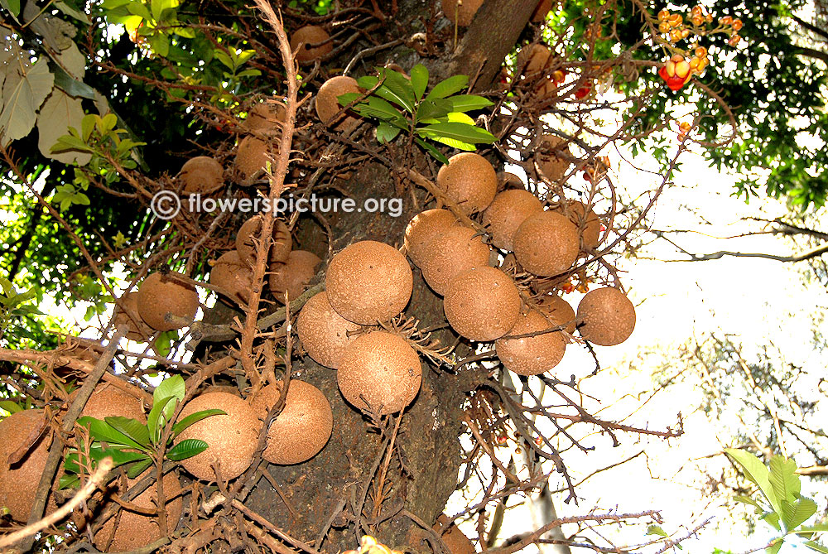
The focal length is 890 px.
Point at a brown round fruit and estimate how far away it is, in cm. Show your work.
Position in the image: (221, 435)
Edges: (215, 479), (224, 392)
Size in pixels = √((224 − 215)² + (479 − 392)²) = 87 px
True size ≈ 16.1 cm
Distance = focal length × true size / size in pixels = 890 × 16.1 / 87 = 164.7 cm
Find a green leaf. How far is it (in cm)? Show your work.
Position in the image: (457, 132)
Edges: (417, 130), (494, 137)
Size in pixels = √((494 − 417)² + (137 − 130)²) = 77 px
True size ≈ 17.3 cm
Distance = focal length × true size / size in pixels = 890 × 17.3 / 77 = 200.0 cm
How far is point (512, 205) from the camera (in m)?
2.161
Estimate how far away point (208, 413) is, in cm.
159.0
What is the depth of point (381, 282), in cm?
182.0
